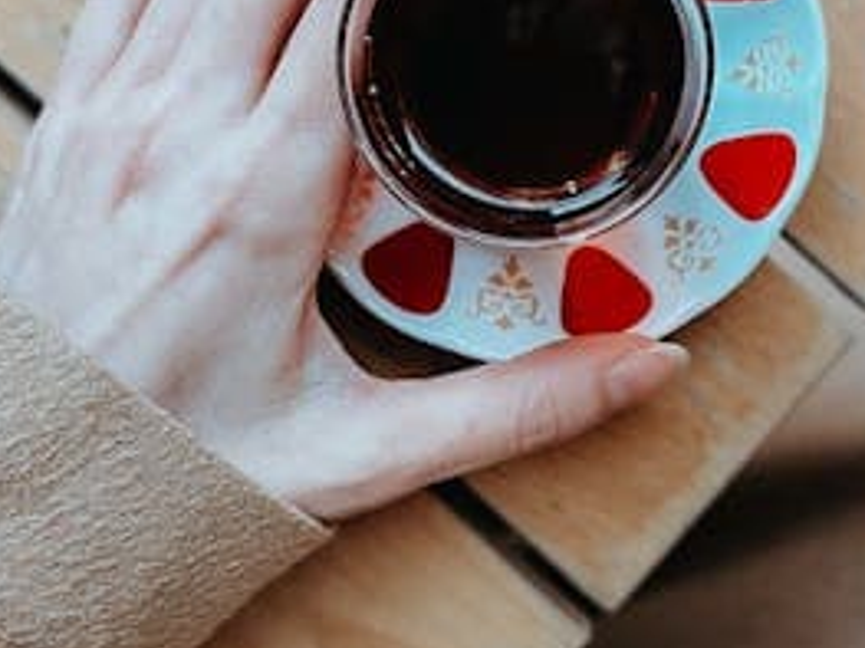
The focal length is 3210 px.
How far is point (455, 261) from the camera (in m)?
0.534
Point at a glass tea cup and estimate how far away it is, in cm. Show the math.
Pixel: (524, 60)
Endpoints: (340, 24), (708, 97)
Apparent span = sqrt((708 - 340)^2 + (97 - 24)^2) = 375 px
Real span ≈ 6.3 cm
Depth = focal length * real span / apparent span = 3210 * 6.3 / 375 = 53.9 cm
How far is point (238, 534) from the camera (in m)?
0.522
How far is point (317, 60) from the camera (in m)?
0.549
